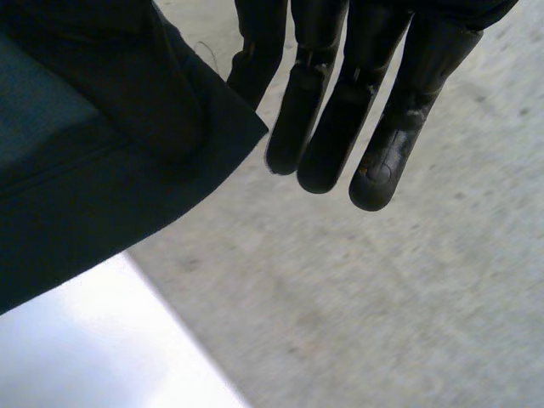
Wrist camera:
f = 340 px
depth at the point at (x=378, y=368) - 490 millimeters
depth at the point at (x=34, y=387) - 261 millimeters
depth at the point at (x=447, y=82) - 495 millimeters
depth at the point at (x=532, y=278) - 471 millimeters
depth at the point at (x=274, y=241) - 513 millimeters
